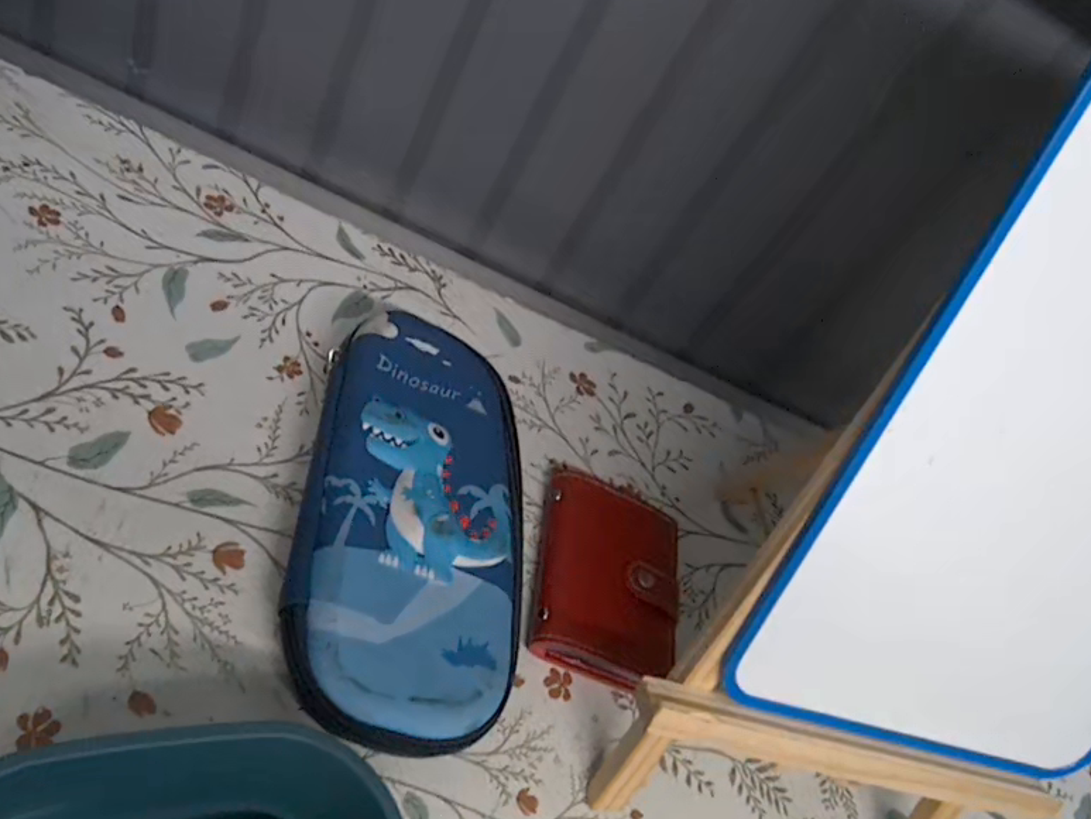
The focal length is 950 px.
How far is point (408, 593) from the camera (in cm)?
42.7
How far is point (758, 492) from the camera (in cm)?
59.9
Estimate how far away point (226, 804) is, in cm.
36.2
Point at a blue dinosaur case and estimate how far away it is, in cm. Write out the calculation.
Position in the image: (410, 547)
Opposite edges: (392, 752), (418, 317)
Size in the image = √((418 - 392)² + (752 - 317)²) = 436 px
Actual size ≈ 21.7 cm
Depth = focal length · actual size / size in the image = 950 · 21.7 / 436 = 47.3 cm
